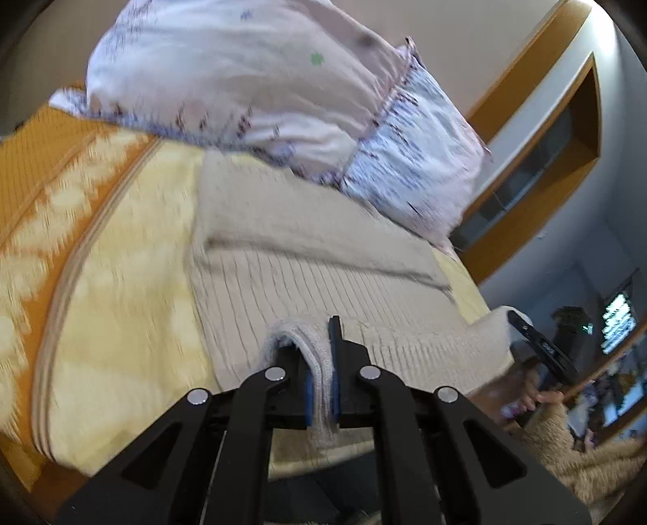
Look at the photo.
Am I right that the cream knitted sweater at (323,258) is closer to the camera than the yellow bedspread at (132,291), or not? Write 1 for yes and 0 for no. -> 0
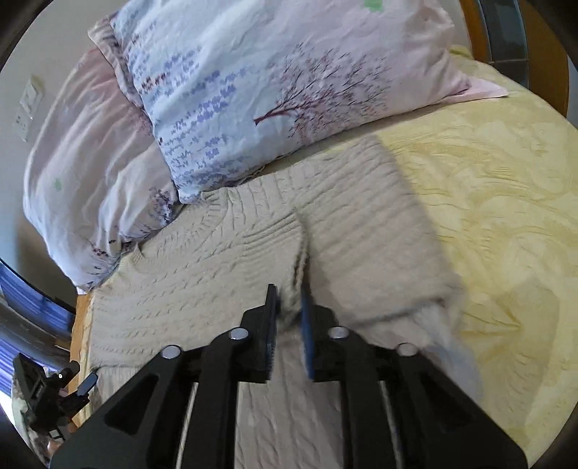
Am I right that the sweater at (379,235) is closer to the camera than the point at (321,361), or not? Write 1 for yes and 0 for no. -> 0
